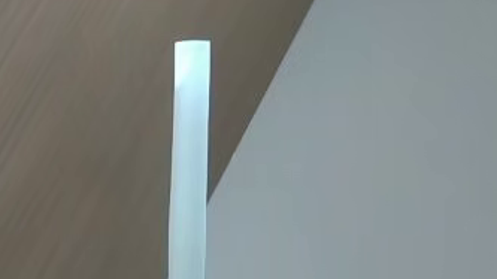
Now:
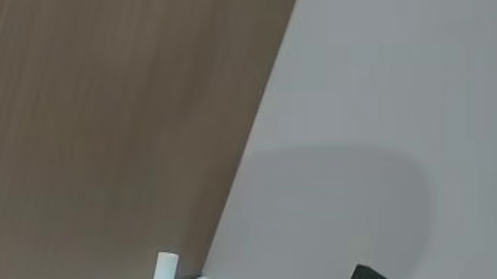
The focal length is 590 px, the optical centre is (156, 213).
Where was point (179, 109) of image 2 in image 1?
out of view
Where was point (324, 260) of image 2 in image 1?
out of view
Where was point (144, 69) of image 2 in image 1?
out of view
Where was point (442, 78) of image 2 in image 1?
out of view
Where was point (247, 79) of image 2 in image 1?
out of view
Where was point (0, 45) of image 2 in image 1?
out of view
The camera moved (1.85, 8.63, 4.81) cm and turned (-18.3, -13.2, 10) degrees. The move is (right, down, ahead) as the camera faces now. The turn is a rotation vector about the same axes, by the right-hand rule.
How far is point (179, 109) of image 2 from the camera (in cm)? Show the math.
Same point in image 1: out of view, so can't triangulate
Depth by eye ~ 64.0 cm
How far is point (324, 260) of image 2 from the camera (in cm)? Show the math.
Same point in image 1: out of view, so can't triangulate
Depth by eye ~ 78.9 cm
